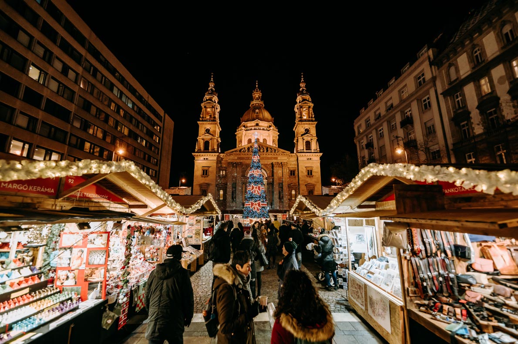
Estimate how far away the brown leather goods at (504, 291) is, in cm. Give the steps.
Edges: (492, 287), (512, 293)
Real size ≈ 33.7 cm
Apparent size = √((512 - 492)² + (293 - 287)²) = 21 px
Focal length ≈ 210 px
Depth = focal length × real size / apparent size = 210 × 33.7 / 21 = 337.0 cm
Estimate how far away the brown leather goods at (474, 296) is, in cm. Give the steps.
Edges: (465, 292), (482, 297)
Real size ≈ 31.1 cm
Apparent size = √((482 - 465)² + (297 - 292)²) = 18 px
Depth = focal length × real size / apparent size = 210 × 31.1 / 18 = 362.8 cm
